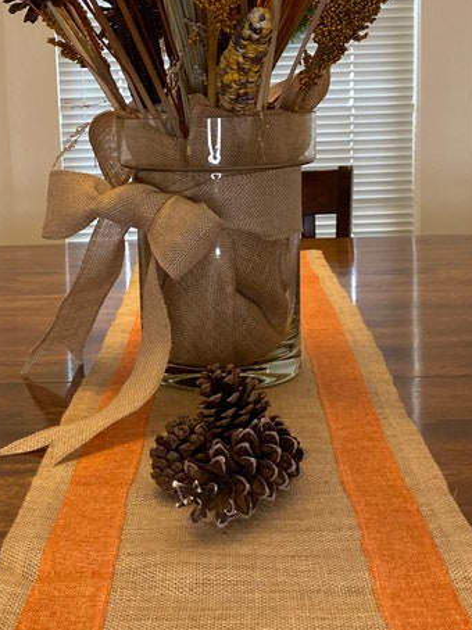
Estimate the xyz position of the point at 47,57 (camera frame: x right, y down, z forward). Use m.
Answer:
(-0.52, -0.72, 2.97)

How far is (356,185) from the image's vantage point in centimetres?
309

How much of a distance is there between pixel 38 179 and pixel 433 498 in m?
2.49

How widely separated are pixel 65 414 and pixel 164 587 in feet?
1.08

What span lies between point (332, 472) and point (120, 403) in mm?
163

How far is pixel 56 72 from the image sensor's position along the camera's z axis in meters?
3.00

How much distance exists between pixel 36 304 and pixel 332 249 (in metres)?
0.53

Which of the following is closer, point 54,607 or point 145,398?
point 54,607

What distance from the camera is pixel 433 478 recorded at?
2.36 ft

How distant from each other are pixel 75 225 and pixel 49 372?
200mm

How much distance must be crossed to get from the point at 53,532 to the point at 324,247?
110 cm

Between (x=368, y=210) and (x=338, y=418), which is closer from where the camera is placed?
(x=338, y=418)

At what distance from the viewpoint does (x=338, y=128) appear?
308cm

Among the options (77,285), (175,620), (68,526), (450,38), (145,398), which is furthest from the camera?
(450,38)

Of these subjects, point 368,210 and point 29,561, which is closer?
point 29,561

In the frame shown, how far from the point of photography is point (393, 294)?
52.5 inches

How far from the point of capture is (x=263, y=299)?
0.89 metres

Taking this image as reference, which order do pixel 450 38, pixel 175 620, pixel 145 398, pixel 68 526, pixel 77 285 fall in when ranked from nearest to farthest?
pixel 175 620 → pixel 68 526 → pixel 145 398 → pixel 77 285 → pixel 450 38

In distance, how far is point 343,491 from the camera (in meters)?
0.70

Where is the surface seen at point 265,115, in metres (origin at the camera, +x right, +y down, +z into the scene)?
(0.02, -0.16, 0.85)

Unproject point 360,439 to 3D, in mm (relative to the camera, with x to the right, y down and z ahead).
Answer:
(89, 88, 792)

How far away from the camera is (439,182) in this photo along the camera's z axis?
307 cm

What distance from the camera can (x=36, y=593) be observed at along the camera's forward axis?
56cm
